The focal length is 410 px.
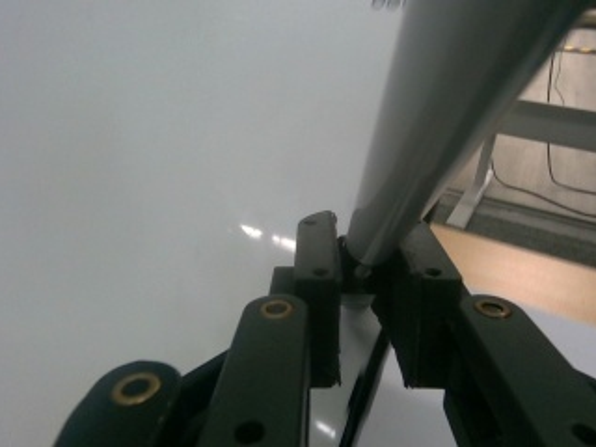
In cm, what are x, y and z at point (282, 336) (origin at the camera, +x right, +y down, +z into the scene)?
(-0.2, 1.8, 6.4)

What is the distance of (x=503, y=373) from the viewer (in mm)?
54

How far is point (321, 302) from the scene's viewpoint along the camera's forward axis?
0.077 meters

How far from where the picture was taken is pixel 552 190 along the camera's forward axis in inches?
64.03

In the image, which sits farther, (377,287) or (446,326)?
(377,287)

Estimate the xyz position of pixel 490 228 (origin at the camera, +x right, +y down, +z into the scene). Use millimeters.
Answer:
(714, 17, 1452)

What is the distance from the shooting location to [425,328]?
0.074m

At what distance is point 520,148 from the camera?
1.936 meters

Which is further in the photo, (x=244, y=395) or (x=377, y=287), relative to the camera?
(x=377, y=287)

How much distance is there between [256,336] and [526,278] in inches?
13.98

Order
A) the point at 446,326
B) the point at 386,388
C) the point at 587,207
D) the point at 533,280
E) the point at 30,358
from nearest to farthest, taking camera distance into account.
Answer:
the point at 446,326 < the point at 30,358 < the point at 386,388 < the point at 533,280 < the point at 587,207

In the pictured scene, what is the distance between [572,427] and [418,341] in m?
0.031

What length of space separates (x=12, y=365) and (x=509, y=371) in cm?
19.3

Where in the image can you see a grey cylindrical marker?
(442, 112)

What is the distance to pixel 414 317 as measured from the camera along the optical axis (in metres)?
0.076

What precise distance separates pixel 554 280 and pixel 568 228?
1336 millimetres

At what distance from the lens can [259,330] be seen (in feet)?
0.213

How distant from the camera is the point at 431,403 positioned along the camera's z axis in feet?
0.784
